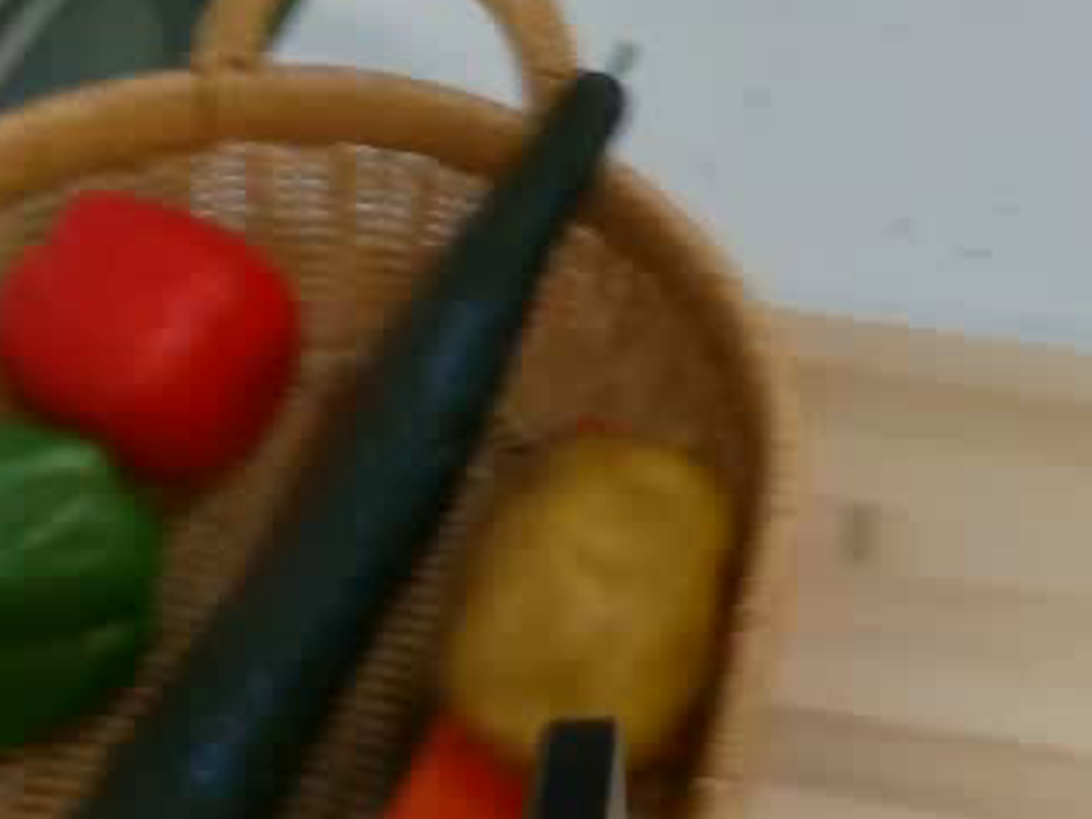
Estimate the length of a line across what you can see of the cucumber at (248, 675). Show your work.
True size ~ 3.7 cm
Opposite edges: (194, 637), (325, 728)
Size in the image = sqrt((325 - 194)**2 + (728 - 637)**2) = 160 px
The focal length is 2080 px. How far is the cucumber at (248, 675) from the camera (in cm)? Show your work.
Depth = focal length * true size / size in the image = 2080 * 3.7 / 160 = 48.1 cm
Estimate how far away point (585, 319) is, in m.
0.582
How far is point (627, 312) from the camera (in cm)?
57.4
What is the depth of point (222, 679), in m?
0.477
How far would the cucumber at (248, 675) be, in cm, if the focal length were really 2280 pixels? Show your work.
Depth = focal length * true size / size in the image = 2280 * 3.7 / 160 = 52.7 cm
